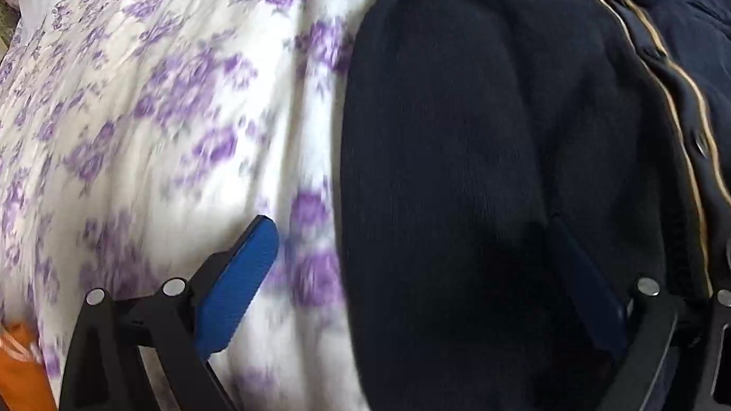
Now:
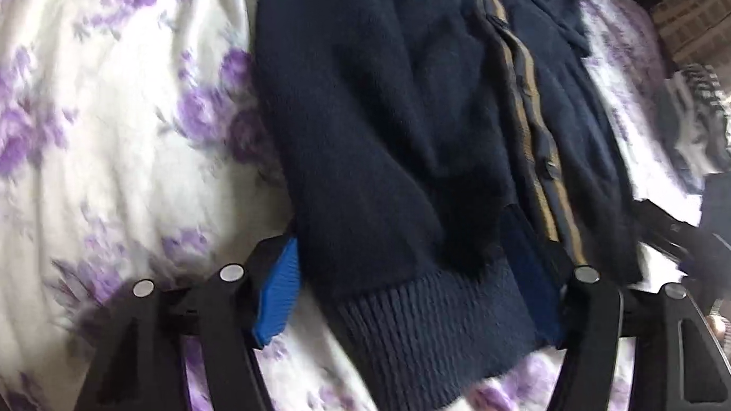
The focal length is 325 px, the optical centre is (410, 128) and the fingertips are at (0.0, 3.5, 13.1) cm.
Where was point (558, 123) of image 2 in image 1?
out of view
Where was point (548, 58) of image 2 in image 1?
[723, 79]
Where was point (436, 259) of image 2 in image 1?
[537, 402]
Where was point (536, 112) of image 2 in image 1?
[716, 174]
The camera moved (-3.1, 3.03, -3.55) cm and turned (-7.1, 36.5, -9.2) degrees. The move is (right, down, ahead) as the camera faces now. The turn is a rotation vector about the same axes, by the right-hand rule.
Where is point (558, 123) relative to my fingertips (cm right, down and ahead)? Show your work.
In image 1: out of view, so can't triangulate
Estimated depth ≈ 20.8 cm
Right of the camera ≈ 10.2 cm
Down from the camera ≈ -0.4 cm
From the fingertips = (right, down, depth) − fingertips = (10.2, -0.4, 20.8) − (0.0, 3.5, 13.1) = (10.2, -3.9, 7.7) cm
Between the fingers? no
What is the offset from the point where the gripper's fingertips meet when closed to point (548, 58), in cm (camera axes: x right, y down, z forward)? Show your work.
In image 1: (723, 79)
Lens distortion: too large to triangulate
Estimated depth ≈ 26.4 cm
Right of the camera ≈ 12.3 cm
Down from the camera ≈ -6.1 cm
From the fingertips = (right, down, depth) − fingertips = (12.3, -6.1, 26.4) − (0.0, 3.5, 13.1) = (12.3, -9.6, 13.3) cm
Between the fingers? no
